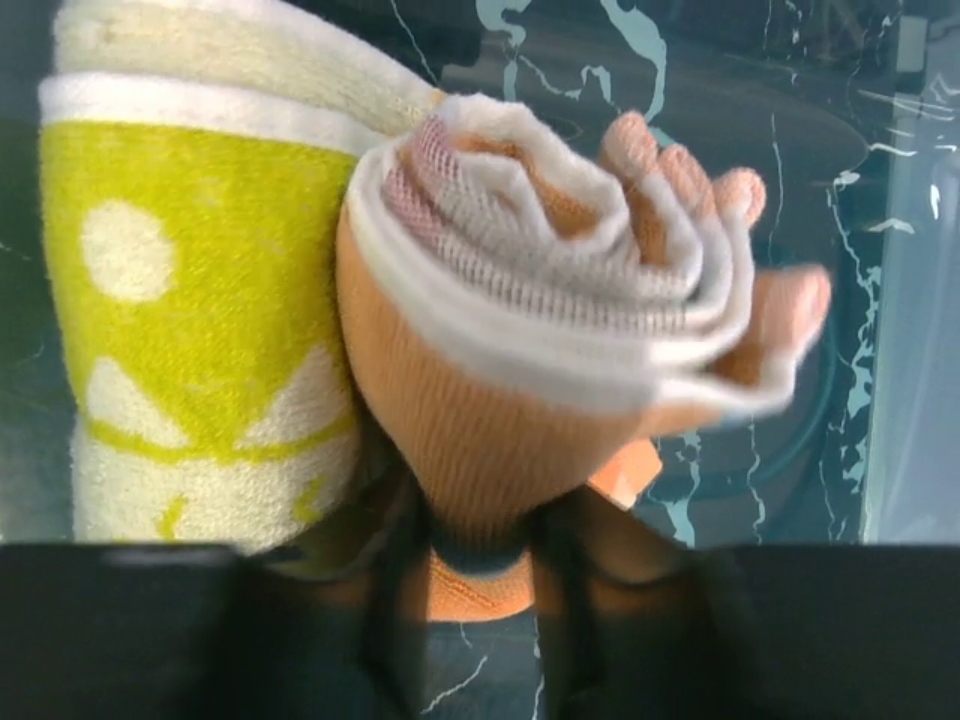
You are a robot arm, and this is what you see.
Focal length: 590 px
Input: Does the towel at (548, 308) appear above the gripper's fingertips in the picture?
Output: Yes.
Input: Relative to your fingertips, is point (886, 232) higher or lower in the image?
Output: In the image, point (886, 232) appears higher than the fingertips.
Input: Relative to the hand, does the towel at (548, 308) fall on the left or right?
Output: For the towel at (548, 308), it's right.
